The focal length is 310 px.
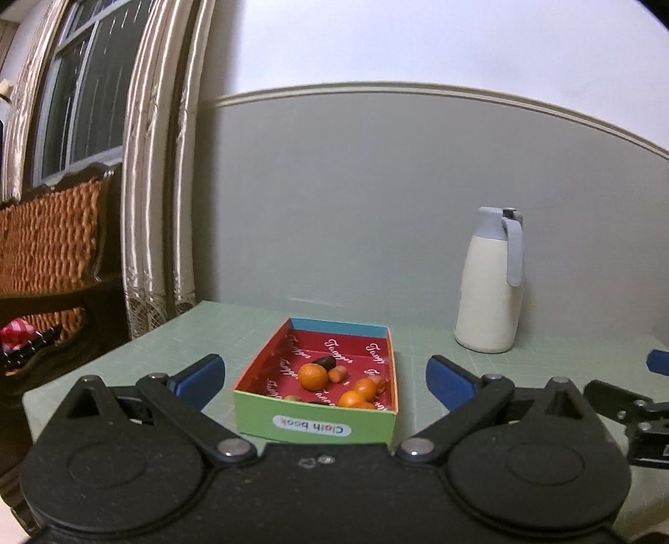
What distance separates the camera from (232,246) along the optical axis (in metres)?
0.772

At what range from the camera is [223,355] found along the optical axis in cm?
48.5

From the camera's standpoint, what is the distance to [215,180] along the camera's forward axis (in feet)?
2.457

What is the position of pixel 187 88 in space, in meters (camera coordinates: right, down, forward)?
(-0.360, -0.497, 0.618)

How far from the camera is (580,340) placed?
551 millimetres

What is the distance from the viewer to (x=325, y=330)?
1.680 ft

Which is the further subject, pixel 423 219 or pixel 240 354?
pixel 423 219

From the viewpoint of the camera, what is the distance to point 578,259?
579 mm

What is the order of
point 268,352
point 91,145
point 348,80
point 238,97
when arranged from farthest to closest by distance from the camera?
1. point 91,145
2. point 238,97
3. point 348,80
4. point 268,352

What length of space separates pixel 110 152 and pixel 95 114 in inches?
19.71

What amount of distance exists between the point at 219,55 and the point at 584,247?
1.126 metres

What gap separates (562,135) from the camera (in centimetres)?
53.2

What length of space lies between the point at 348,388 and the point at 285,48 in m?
0.828

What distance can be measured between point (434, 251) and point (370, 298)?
0.183 meters

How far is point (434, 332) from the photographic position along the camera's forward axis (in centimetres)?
63.3

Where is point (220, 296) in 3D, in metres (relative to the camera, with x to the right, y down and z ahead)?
(-0.294, 0.032, 0.809)

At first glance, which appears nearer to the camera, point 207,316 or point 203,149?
point 207,316

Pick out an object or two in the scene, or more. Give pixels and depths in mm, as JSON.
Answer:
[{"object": "shallow red-lined cardboard box", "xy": [313, 422], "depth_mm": 283}]
